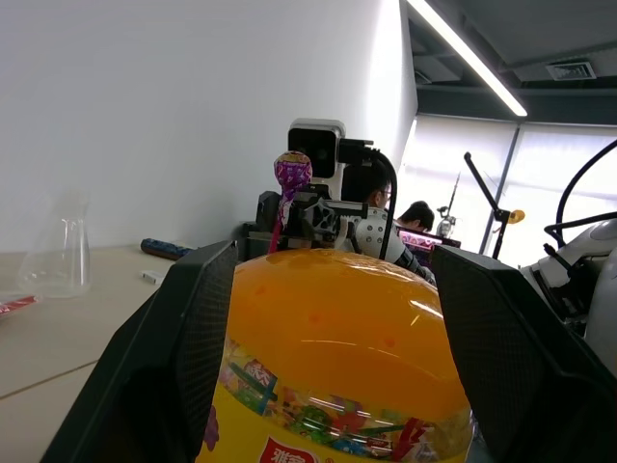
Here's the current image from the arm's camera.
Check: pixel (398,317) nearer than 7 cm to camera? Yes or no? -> no
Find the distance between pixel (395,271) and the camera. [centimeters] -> It's about 18.7 cm away.
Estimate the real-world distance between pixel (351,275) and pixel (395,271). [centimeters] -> Roughly 2.9 cm in a straight line.
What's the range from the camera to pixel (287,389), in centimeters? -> Somewhere near 13.9 cm.
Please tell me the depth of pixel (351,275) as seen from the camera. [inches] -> About 6.7 in.
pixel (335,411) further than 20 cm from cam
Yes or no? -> no
